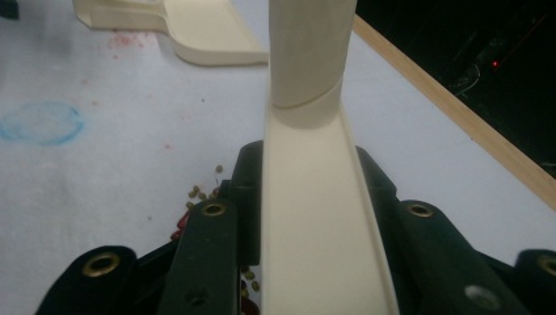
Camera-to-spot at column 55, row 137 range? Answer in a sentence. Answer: Relative to the camera, the spot at column 55, row 137 sits at a depth of 19.4 cm.
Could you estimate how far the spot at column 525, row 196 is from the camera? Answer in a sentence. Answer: Looking through the camera, the spot at column 525, row 196 is about 27.1 cm away.
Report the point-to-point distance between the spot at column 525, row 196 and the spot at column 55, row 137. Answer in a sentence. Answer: The distance from the spot at column 525, row 196 to the spot at column 55, row 137 is 40.0 cm.
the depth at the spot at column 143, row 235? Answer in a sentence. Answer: The spot at column 143, row 235 appears at a camera distance of 16.4 cm.
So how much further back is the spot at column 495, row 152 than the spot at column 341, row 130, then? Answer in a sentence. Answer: Behind the spot at column 341, row 130, at a greater camera distance, sits the spot at column 495, row 152, by 24.3 cm.
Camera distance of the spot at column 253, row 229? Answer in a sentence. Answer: The spot at column 253, row 229 appears at a camera distance of 7.9 cm.
